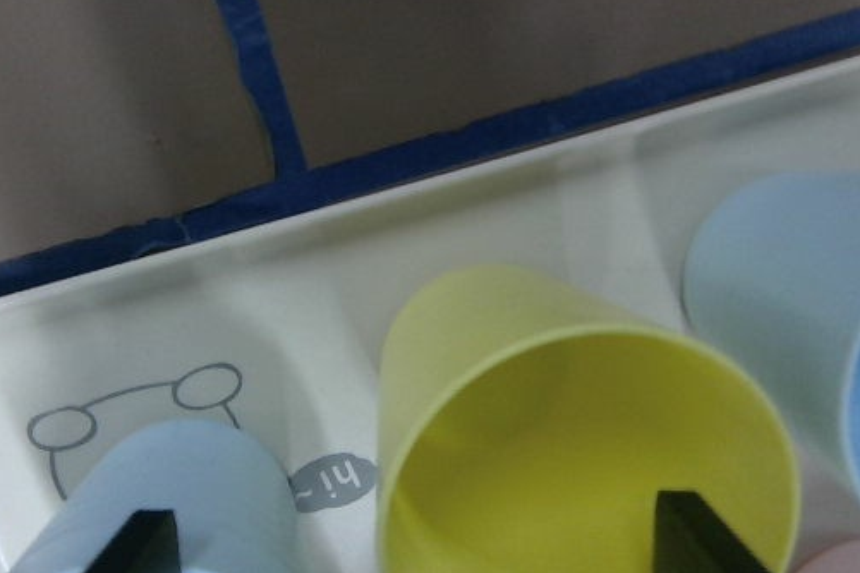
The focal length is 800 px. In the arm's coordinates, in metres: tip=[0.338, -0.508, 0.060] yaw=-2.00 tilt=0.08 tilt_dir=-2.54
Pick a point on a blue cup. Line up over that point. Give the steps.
Blue cup: pixel (222, 498)
Where the gripper would land: (408, 511)
Offset right in the picture ≈ -0.039 m
Offset up in the picture ≈ -0.002 m
Picture right, in the arm's axes = (cos(yaw), sin(yaw)) = (cos(-2.00), sin(-2.00)) = (-0.416, -0.909)
Picture up, in the arm's axes = (-sin(yaw), cos(yaw)) = (0.909, -0.416)
Move = offset right × picture right + offset up × picture up = -0.039 × (-0.416, -0.909) + (-0.002) × (0.909, -0.416) = (0.014, 0.036) m
Goal = tip + move = (0.338, -0.508) + (0.014, 0.036) = (0.352, -0.472) m
Length of the move = √(0.014² + 0.036²) = 0.039 m
Lined up before moving (within 0.02 m)? 0.039 ≥ 0.02, so no
